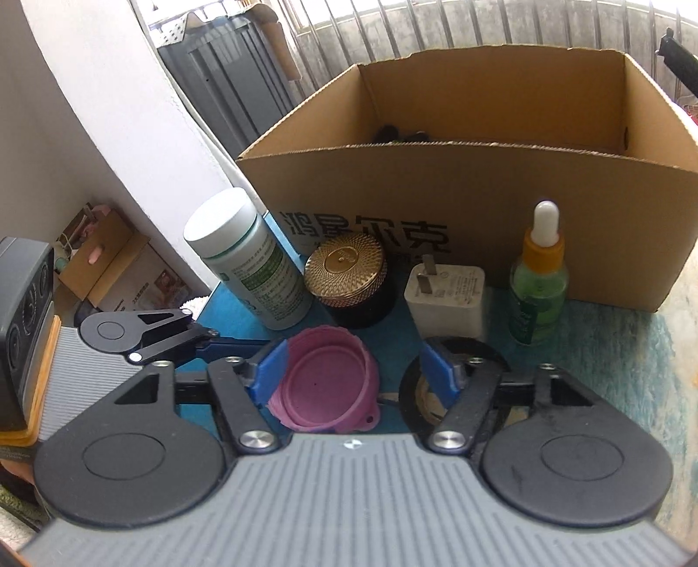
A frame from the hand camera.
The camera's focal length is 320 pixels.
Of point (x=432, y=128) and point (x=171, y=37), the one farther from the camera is point (x=171, y=37).
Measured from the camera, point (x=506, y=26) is 106 cm away.
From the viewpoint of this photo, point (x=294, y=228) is 28 cm away.
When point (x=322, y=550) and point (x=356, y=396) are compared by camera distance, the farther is point (x=356, y=396).
